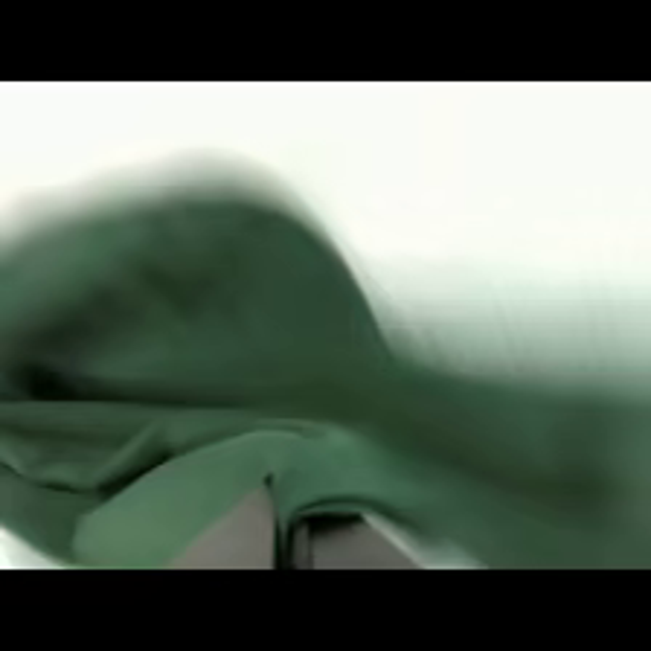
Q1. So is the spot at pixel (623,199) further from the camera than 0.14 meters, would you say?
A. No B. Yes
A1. B

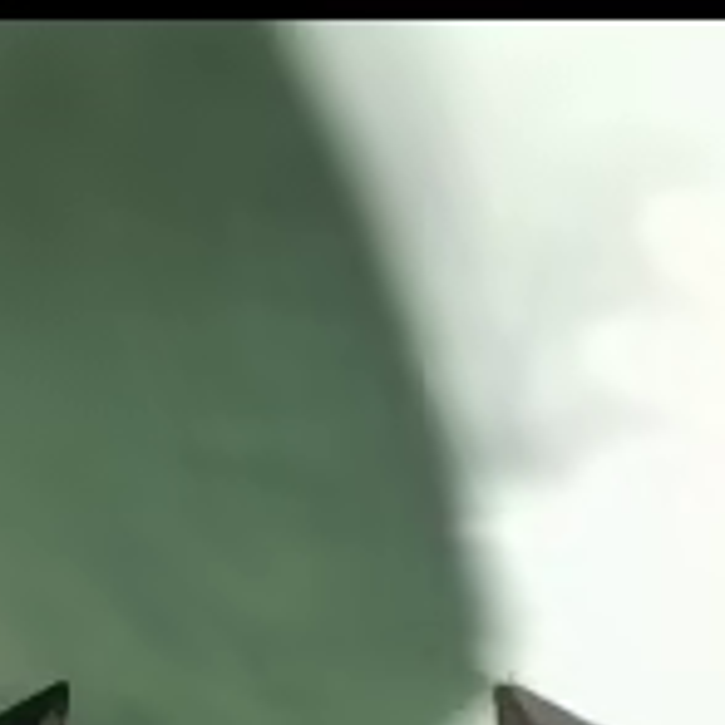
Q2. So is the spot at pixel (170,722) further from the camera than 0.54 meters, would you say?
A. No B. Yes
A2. A

